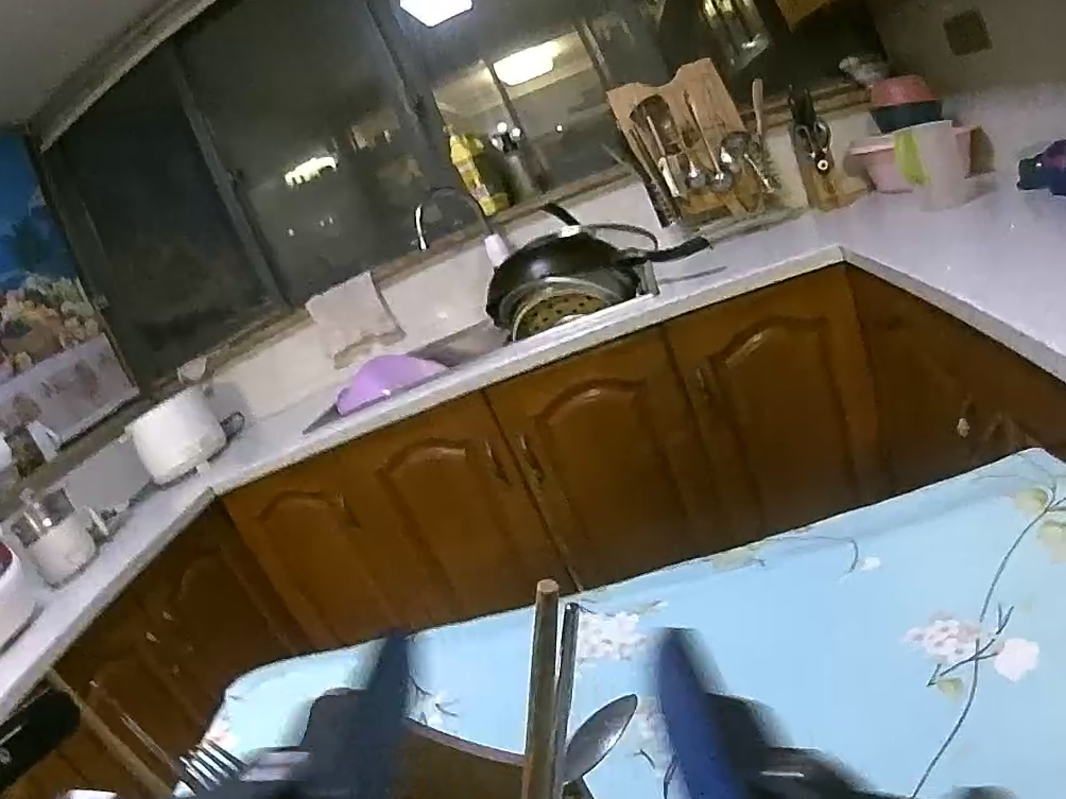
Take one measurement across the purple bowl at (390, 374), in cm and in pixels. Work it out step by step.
Physical size: about 21.9 cm
Opposite edges: (339, 394), (425, 358)
Size in the image = sqrt((425 - 339)^2 + (394 - 358)^2) = 93 px
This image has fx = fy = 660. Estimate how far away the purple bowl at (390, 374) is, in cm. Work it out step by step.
Distance from the camera = focal length * physical size / size in the image = 660 * 21.9 / 93 = 155.4 cm
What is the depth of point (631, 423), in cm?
120.5
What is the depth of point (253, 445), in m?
1.584
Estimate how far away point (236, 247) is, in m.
1.864
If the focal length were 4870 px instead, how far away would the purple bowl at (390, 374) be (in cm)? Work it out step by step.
Distance from the camera = focal length * physical size / size in the image = 4870 * 21.9 / 93 = 1146.8 cm
